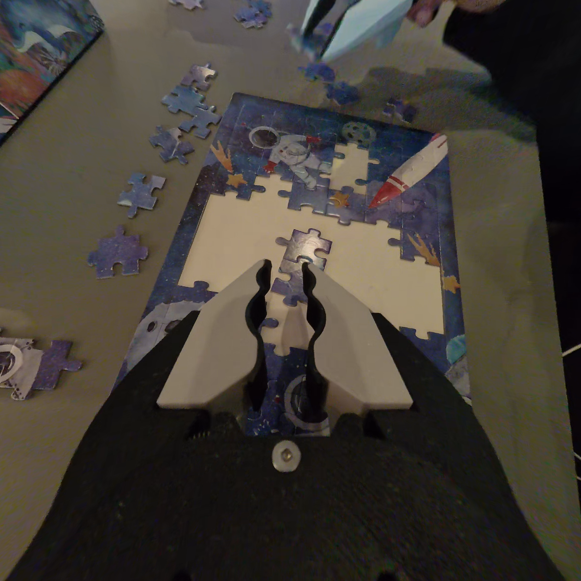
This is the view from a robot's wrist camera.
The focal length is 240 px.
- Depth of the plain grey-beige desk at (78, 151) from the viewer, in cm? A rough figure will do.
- 20 cm or so.
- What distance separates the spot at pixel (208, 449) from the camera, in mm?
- I'd say 51 mm.
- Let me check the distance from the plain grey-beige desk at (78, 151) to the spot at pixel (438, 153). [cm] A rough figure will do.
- I'd say 32 cm.
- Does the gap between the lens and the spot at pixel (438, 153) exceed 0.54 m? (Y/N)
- N.
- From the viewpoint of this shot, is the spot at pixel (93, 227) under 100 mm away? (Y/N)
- N.
